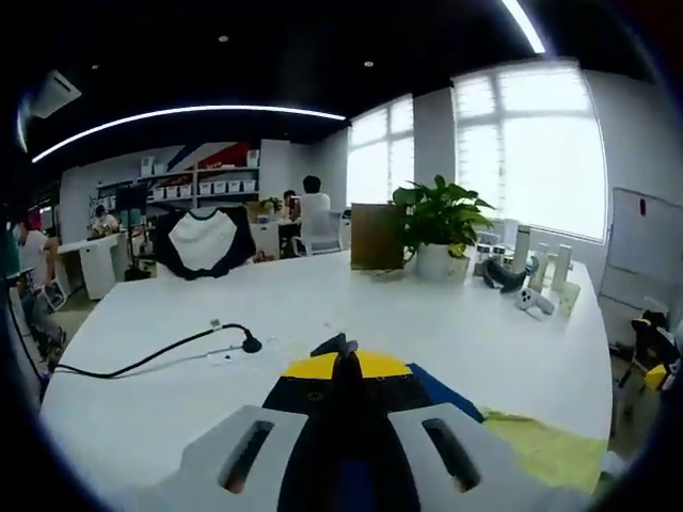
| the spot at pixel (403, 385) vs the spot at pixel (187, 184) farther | The spot at pixel (187, 184). |
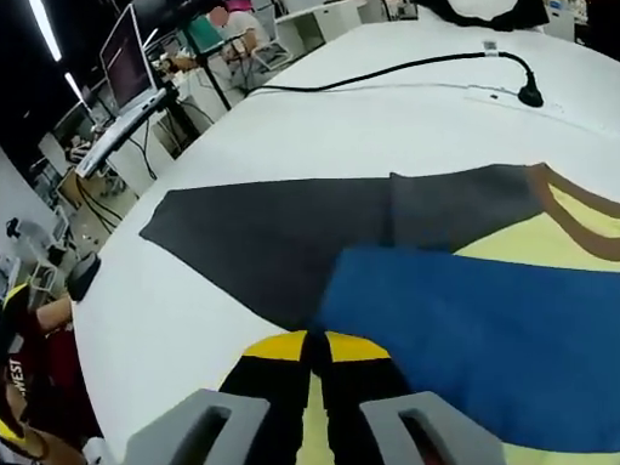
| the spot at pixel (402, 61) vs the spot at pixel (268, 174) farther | The spot at pixel (402, 61). |
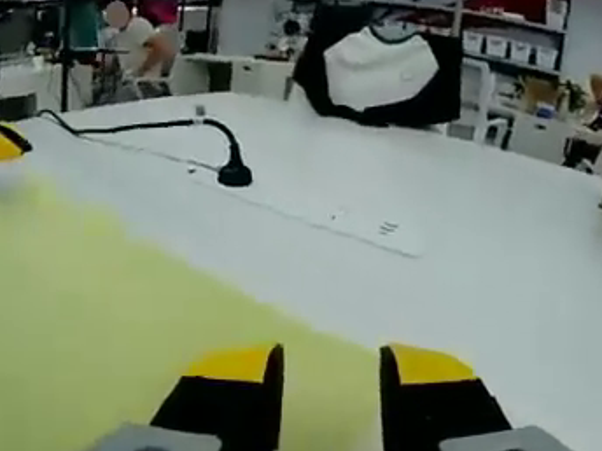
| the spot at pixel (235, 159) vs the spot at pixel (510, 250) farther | The spot at pixel (235, 159). |
